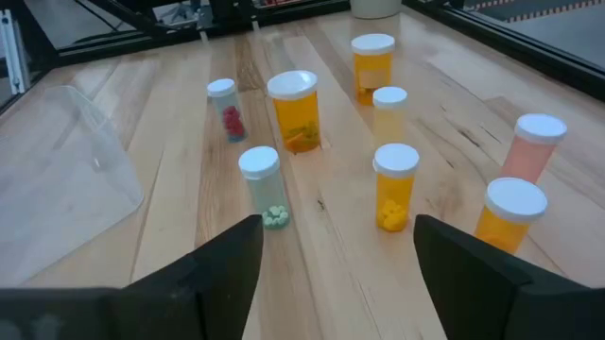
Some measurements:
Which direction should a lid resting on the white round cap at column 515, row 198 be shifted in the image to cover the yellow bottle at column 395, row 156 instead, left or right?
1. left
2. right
1
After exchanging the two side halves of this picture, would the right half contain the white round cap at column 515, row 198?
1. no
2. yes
1
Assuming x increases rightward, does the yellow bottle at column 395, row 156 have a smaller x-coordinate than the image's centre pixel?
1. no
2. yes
1
